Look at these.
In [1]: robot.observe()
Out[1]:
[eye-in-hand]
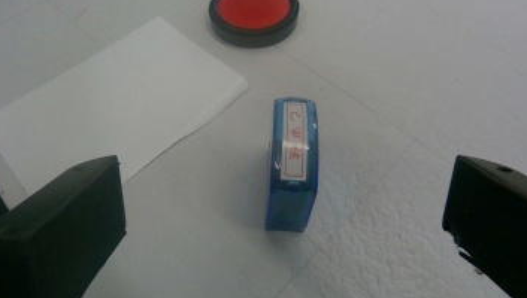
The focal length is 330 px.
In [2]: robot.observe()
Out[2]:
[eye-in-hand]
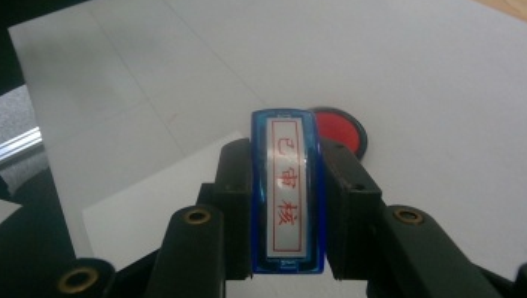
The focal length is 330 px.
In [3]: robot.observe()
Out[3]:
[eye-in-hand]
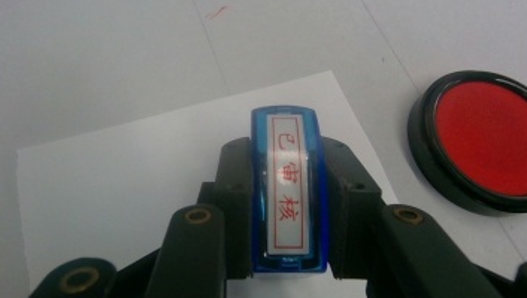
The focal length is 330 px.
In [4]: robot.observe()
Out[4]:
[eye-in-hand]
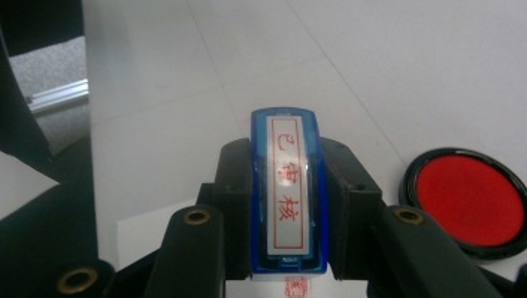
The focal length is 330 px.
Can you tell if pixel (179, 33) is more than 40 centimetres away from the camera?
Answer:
no
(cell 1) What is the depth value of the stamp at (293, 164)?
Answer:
I'd estimate 13.0 centimetres.
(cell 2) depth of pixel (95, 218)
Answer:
I'd say 25.3 centimetres.
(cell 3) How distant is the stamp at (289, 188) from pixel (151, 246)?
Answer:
Roughly 7.6 centimetres in a straight line.
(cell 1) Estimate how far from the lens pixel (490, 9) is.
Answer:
It's roughly 25.9 centimetres from the lens.
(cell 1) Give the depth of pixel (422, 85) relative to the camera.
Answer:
It's about 22.2 centimetres away.
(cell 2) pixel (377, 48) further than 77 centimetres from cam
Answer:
no
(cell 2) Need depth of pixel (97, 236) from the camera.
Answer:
Close to 24.4 centimetres.
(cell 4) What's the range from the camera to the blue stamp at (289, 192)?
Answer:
Approximately 7.4 centimetres.
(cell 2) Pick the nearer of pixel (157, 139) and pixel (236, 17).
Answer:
Pixel (157, 139) is nearer.
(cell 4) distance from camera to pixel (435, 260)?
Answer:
It's 5.5 centimetres away.
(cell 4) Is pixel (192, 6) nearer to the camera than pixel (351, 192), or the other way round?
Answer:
Going with pixel (351, 192).
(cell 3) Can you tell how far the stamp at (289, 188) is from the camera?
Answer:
That's 7.5 centimetres.
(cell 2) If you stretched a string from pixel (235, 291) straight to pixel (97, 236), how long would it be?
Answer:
approx 11.5 centimetres
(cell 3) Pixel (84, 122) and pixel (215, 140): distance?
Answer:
I get 5.9 centimetres.
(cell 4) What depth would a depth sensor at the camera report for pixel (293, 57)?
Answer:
27.7 centimetres from the camera.
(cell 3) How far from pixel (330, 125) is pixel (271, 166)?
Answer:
The distance is about 8.4 centimetres.
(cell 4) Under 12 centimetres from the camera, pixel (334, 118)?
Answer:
no
